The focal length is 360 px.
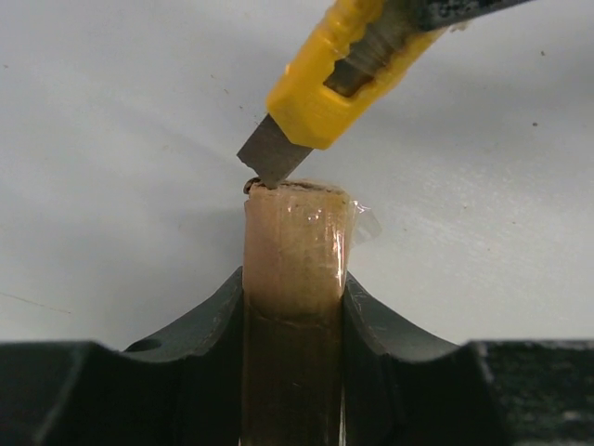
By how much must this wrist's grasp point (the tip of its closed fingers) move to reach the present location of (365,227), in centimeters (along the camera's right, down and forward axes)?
(4.6, -2.2, 8.7)

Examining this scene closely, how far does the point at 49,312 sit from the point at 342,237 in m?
0.23

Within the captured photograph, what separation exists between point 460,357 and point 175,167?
23.3cm

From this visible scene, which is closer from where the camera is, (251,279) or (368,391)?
(368,391)

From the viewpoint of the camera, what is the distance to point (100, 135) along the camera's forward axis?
24.3 cm

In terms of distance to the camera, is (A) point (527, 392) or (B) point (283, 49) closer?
(A) point (527, 392)

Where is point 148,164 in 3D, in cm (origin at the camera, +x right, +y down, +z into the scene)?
(-10.1, -4.7, 24.2)

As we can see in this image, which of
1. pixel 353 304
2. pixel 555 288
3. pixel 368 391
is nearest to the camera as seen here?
pixel 368 391

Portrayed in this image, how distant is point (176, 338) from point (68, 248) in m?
0.21

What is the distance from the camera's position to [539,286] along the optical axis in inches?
9.10

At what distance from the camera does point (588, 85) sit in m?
0.23

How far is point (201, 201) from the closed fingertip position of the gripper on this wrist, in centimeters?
11.7

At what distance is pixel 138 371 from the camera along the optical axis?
0.139ft

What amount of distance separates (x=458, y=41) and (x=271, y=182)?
0.21m

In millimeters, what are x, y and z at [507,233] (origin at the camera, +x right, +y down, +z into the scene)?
(137, -1, 233)

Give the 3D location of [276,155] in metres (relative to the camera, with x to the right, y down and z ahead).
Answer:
(-0.006, -0.022, 0.100)

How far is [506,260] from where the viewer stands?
232mm

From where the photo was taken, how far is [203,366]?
0.215 feet

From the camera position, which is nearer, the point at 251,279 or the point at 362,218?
the point at 251,279

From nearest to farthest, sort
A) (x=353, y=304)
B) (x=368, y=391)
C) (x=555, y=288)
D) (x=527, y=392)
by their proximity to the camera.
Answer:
(x=527, y=392), (x=368, y=391), (x=353, y=304), (x=555, y=288)

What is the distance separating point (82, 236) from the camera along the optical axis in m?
0.24

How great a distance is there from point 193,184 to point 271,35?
11.5 centimetres

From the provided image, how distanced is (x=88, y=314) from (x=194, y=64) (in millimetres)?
183

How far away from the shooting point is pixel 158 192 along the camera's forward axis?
0.791 feet

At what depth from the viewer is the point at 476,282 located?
0.23 metres

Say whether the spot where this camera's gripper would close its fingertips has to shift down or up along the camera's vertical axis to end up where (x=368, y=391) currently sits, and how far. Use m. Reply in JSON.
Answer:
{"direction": "down", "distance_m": 0.018}

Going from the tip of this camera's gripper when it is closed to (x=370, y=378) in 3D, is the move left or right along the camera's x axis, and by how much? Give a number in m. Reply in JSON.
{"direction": "right", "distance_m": 0.018}
